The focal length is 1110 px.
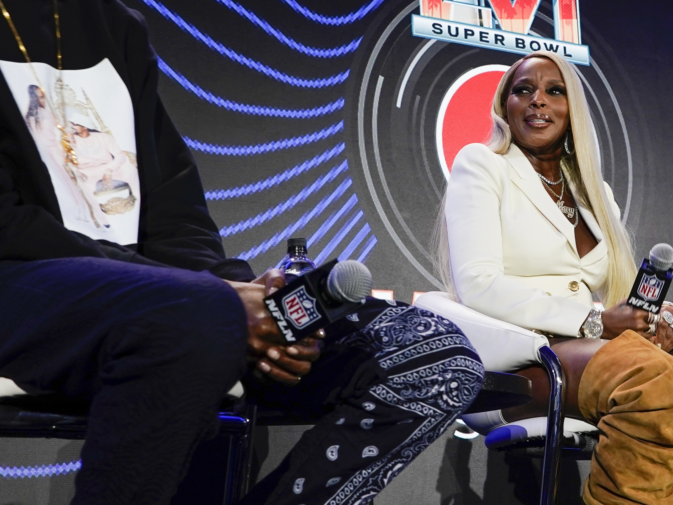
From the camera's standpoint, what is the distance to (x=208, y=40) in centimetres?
307

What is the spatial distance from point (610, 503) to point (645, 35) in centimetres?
235

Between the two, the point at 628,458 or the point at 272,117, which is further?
the point at 272,117

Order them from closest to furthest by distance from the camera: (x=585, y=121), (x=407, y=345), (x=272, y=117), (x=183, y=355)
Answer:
1. (x=183, y=355)
2. (x=407, y=345)
3. (x=585, y=121)
4. (x=272, y=117)

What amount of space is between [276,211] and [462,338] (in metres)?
1.53

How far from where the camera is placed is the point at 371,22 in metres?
3.33

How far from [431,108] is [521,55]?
1.34ft

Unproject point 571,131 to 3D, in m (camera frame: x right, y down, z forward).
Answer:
(0.56, -0.29, 2.62)

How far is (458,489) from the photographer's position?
3088mm

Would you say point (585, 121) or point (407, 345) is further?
point (585, 121)

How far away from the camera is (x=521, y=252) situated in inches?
93.9

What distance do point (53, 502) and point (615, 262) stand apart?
1.41 meters

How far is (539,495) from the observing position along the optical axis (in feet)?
10.0

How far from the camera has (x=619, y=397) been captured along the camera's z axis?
1866 mm

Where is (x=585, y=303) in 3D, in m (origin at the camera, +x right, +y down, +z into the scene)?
(0.51, 0.10, 2.26)

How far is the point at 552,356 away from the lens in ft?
6.29

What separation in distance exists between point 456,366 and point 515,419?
2.11ft

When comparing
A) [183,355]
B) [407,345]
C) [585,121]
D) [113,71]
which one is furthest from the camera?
[585,121]

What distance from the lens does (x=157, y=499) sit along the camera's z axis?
1261mm

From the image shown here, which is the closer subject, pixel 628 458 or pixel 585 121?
pixel 628 458

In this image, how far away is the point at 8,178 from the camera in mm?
1505

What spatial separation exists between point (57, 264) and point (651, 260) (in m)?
1.05

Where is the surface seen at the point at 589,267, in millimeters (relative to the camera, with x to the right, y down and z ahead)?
(563, 34, 2436)
